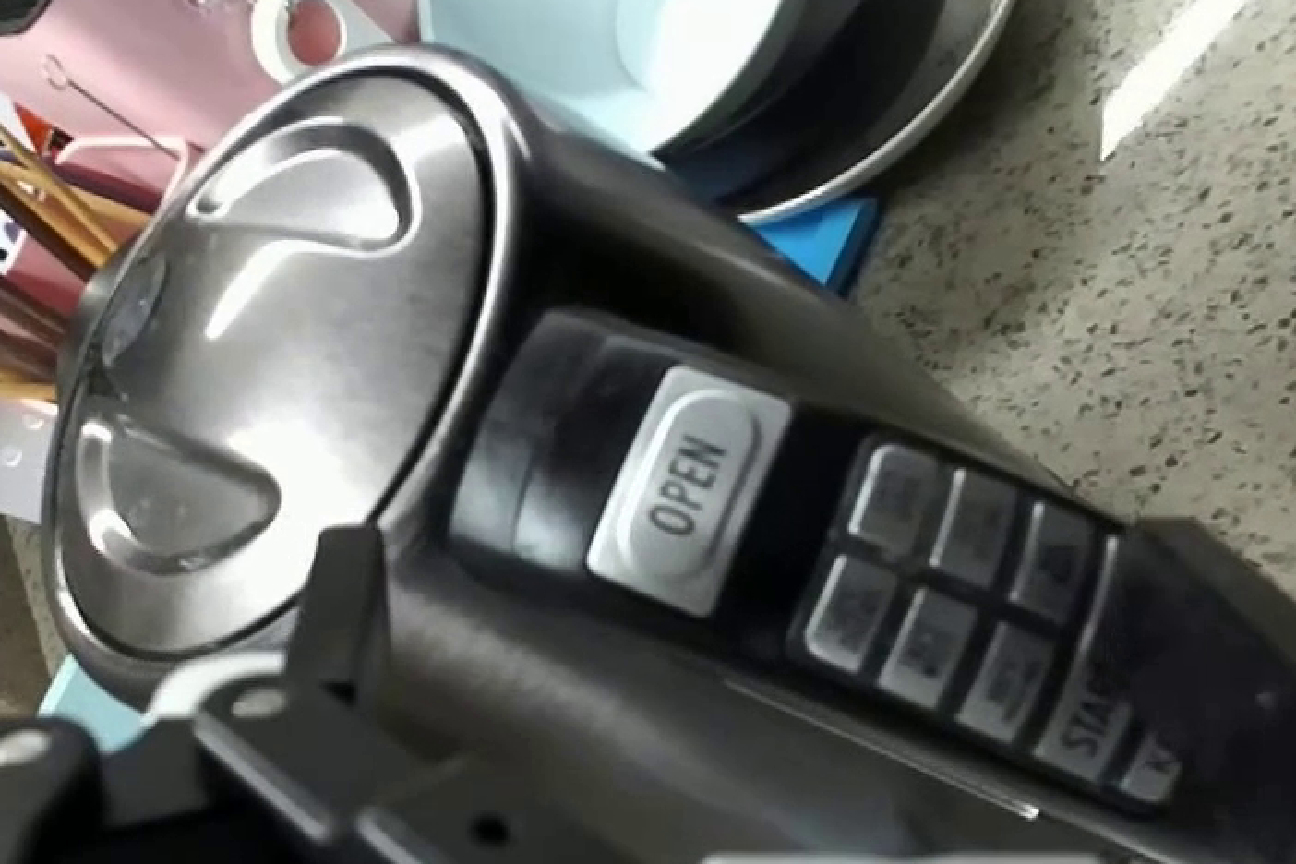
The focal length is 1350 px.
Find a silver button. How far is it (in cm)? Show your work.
Pixel: (966, 554)
Edge pixels: (959, 578), (990, 477)
Apparent size = √((990 − 959)² + (578 − 477)²) = 106 px
Real size ≈ 1.3 cm
Depth = focal length × real size ÷ apparent size = 1350 × 1.3 ÷ 106 = 16.6 cm
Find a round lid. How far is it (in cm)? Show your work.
Pixel: (268, 346)
Edge pixels: (100, 638), (431, 91)
Apparent size = √((431 − 100)² + (638 − 91)²) = 639 px
Real size ≈ 10.1 cm
Depth = focal length × real size ÷ apparent size = 1350 × 10.1 ÷ 639 = 21.3 cm
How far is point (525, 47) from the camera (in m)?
0.487
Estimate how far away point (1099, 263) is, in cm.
39.8
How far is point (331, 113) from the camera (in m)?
0.230
